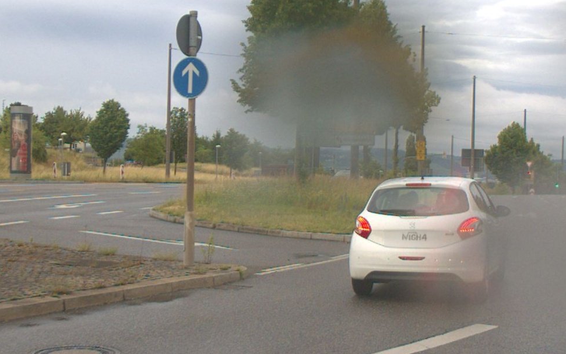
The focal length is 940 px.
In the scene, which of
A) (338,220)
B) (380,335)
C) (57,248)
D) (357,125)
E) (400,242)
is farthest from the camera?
(357,125)

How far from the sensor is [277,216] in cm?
2573

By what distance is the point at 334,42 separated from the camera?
34.5m

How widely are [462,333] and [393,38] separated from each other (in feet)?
135

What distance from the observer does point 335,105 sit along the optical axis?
34812 mm

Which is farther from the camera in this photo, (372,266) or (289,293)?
(289,293)

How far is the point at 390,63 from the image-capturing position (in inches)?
1918

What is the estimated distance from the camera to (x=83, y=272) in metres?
12.5

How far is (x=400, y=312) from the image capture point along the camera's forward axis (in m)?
10.7

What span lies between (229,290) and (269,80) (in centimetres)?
2259

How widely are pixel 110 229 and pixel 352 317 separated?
42.5 feet

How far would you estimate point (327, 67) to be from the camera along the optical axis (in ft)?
120

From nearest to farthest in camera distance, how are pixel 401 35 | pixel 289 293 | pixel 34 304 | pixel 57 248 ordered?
pixel 34 304 < pixel 289 293 < pixel 57 248 < pixel 401 35

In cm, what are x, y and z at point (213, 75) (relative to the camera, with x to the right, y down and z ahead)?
(-102, -141, 1364)

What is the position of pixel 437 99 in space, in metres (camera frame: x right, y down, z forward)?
(9.81, -4.70, 60.34)

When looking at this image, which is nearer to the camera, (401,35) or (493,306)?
(493,306)

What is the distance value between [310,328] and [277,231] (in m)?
13.4

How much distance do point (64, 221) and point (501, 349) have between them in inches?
699

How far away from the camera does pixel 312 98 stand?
3409 cm

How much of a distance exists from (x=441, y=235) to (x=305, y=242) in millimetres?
10097

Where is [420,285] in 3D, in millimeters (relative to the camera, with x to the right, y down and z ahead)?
(1596, 1197, 11049)

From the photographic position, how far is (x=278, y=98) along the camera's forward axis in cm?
3474
